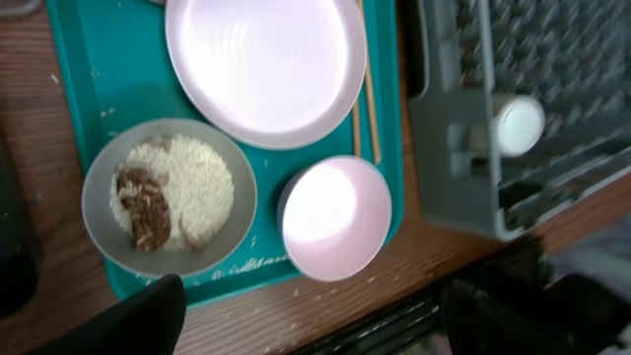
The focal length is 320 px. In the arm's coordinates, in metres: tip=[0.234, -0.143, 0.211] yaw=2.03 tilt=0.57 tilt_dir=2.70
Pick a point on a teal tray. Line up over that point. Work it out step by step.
Teal tray: pixel (123, 89)
Going straight down, the gripper lands at: (208, 193)
Error right in the image ~ -0.060 m
Error up in the image ~ 0.084 m
Image right, in the arm's axes = (cos(yaw), sin(yaw)) = (cos(2.03), sin(2.03)) = (-0.443, 0.896)
Image up, in the arm's axes = (-sin(yaw), cos(yaw)) = (-0.896, -0.443)
Move = error right * image right + error up * image up = -0.060 * (-0.443, 0.896) + 0.084 * (-0.896, -0.443) = (-0.049, -0.091) m
Goal = tip + move = (0.234, -0.143) + (-0.049, -0.091) = (0.185, -0.234) m
Distance to move = sqrt((-0.049)**2 + (-0.091)**2) = 0.103 m
Lined up already (within 0.02 m)? 0.103 >= 0.02, so no
